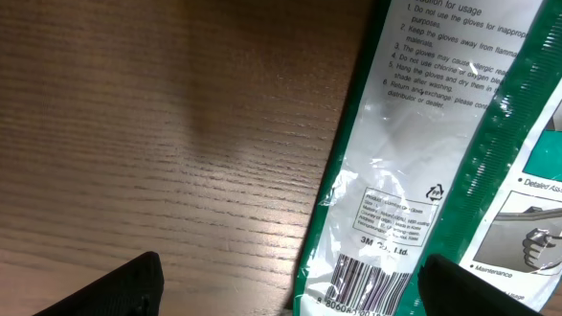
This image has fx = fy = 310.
**Question:** sideways move needed to align with the barcode?
a. left 3.9 cm b. right 3.9 cm
**Answer:** b. right 3.9 cm

**Question:** how far ahead along the gripper direction is the barcode
a. 3.8 cm b. 5.7 cm
**Answer:** a. 3.8 cm

